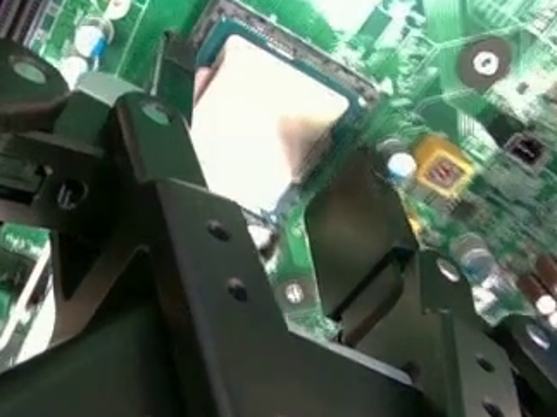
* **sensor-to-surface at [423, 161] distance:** 16 centimetres
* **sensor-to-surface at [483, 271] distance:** 18 centimetres
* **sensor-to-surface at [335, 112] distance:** 15 centimetres
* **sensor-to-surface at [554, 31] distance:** 15 centimetres
